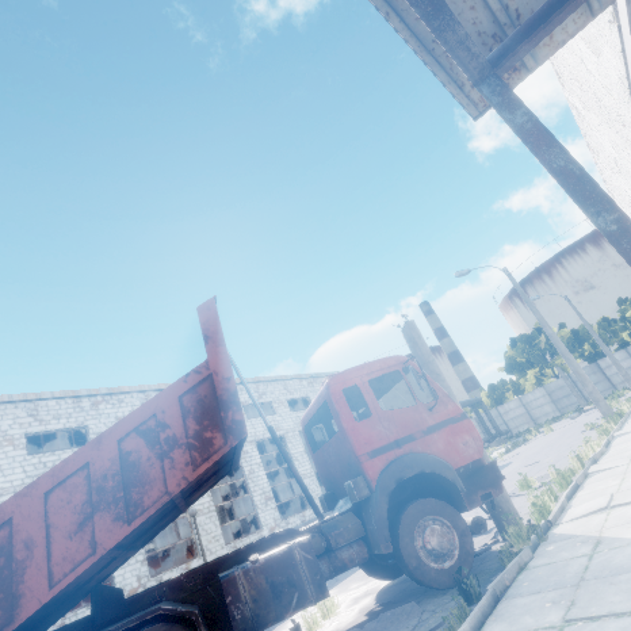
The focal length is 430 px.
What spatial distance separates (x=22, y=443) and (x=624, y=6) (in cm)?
2384

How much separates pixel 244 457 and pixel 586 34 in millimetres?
26535

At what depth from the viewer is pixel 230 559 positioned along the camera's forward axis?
6.98 m

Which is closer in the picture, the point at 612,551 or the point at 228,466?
the point at 612,551

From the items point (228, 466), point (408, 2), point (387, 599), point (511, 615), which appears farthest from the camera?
point (228, 466)

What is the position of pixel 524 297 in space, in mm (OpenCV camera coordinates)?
(11048, -1020, 23869)

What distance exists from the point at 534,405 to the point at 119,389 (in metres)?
45.3

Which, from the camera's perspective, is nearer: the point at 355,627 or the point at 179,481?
the point at 179,481

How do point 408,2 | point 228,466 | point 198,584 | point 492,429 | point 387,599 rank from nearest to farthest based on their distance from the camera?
point 408,2, point 198,584, point 387,599, point 228,466, point 492,429

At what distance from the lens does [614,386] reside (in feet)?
154

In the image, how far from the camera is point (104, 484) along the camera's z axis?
6.32 meters

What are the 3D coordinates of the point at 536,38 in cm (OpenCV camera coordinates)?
(78, -99, 155)

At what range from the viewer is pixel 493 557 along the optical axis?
7854 mm

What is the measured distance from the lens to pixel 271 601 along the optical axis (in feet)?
20.0

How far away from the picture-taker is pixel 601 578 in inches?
203

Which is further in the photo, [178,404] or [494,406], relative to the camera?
[494,406]

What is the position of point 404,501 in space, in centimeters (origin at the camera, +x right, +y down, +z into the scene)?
(149, 319, 772)

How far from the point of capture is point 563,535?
7400 millimetres

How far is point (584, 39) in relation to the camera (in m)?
6.49

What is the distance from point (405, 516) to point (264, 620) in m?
2.62

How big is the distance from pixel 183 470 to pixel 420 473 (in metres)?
3.86

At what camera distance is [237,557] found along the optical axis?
7020mm

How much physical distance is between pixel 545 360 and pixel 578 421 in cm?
2025
